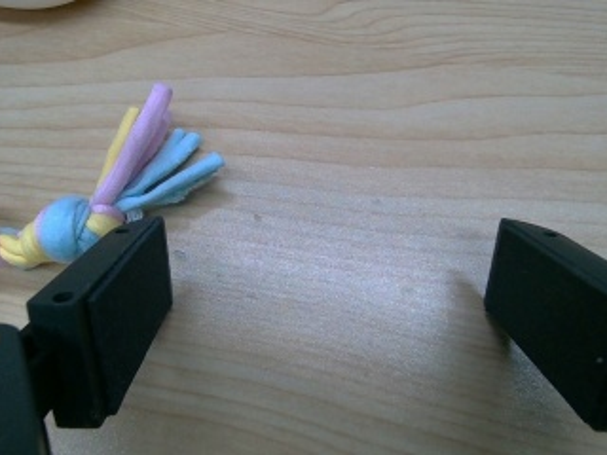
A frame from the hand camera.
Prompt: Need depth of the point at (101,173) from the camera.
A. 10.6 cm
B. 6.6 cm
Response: A

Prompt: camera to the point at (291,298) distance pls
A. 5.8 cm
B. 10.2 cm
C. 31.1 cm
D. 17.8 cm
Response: B

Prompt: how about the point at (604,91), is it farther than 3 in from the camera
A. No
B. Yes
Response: B

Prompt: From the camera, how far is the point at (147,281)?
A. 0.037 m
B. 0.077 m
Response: B

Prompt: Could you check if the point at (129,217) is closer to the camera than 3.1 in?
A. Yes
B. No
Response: B

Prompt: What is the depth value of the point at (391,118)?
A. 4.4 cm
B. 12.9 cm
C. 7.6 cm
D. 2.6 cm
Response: B

